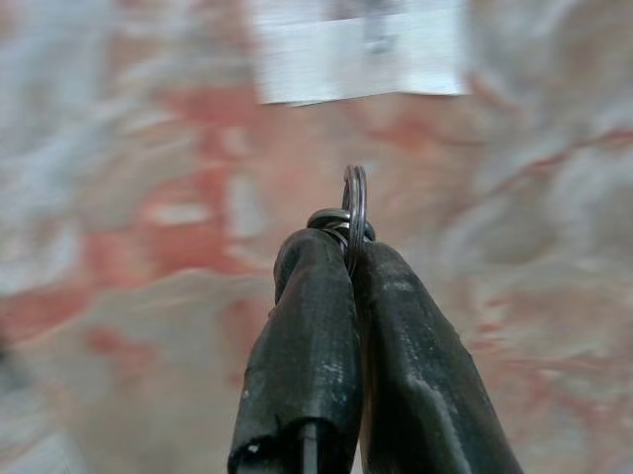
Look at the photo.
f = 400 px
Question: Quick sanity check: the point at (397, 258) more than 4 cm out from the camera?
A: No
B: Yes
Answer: B

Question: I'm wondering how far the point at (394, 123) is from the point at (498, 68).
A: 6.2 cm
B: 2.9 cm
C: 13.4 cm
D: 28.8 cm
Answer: A

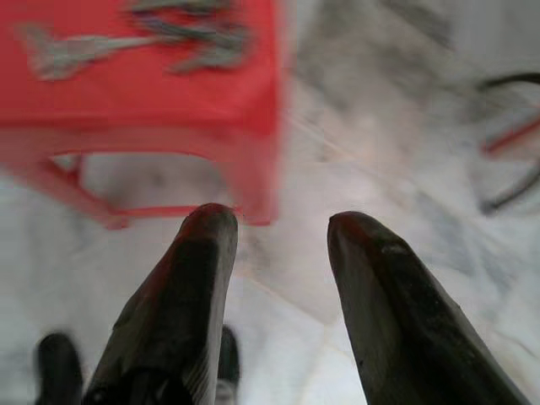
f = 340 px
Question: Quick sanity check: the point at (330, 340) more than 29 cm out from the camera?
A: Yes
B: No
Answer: A

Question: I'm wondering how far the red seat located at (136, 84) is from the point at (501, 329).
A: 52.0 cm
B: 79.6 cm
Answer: B

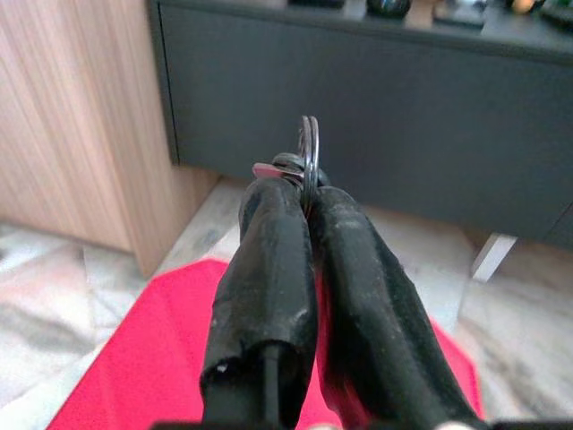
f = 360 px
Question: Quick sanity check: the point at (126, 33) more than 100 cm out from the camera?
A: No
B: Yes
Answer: A

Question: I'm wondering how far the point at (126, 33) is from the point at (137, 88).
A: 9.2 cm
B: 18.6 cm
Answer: A

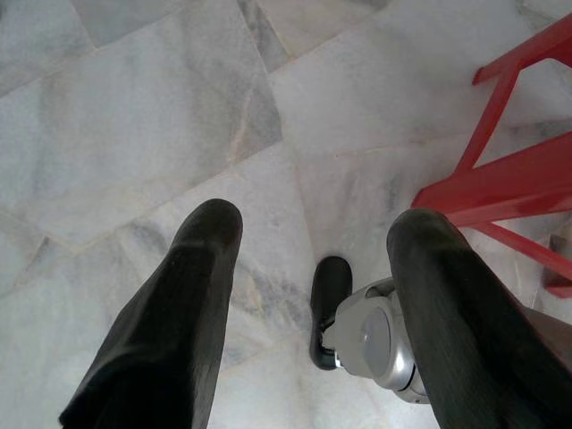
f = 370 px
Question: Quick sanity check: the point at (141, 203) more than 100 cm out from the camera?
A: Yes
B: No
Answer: B

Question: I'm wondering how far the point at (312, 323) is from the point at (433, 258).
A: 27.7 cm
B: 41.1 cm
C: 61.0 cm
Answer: C

